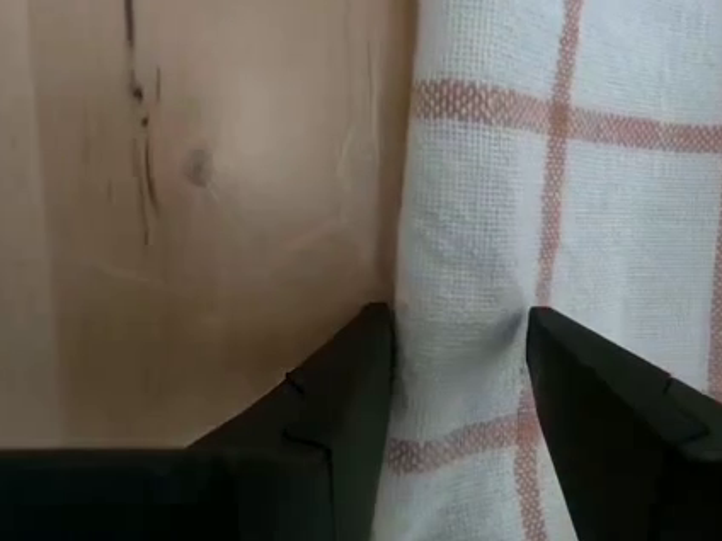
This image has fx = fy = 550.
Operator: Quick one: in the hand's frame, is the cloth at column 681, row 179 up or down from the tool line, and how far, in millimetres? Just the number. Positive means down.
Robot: -23
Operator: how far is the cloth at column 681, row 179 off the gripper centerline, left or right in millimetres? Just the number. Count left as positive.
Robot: -54
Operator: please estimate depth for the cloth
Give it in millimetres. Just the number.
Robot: 133
